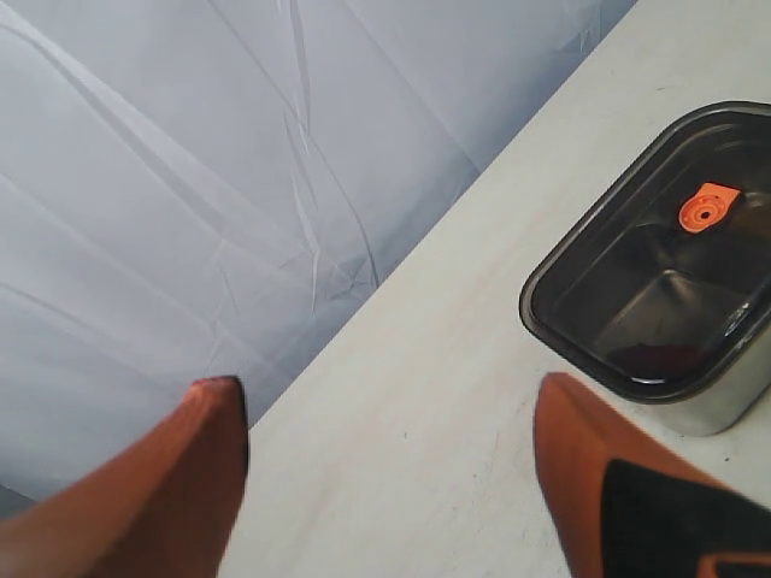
Input: Is the gap between the fingertips and the box at (723, 411) smaller than 0.5 metres?
Output: Yes
